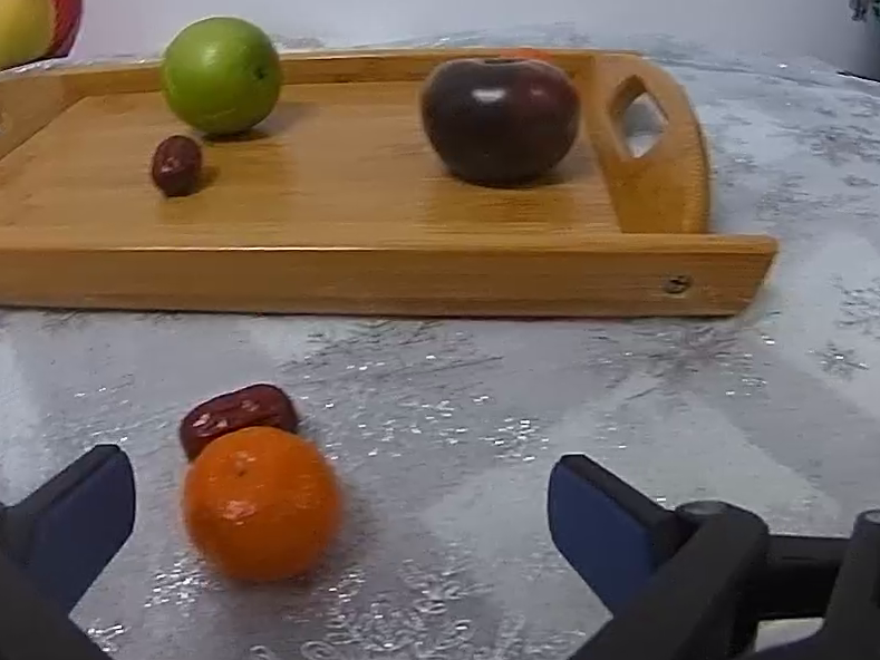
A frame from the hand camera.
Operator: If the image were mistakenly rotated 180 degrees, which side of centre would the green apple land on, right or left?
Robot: right
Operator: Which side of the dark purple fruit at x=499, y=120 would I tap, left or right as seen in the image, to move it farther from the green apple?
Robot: left
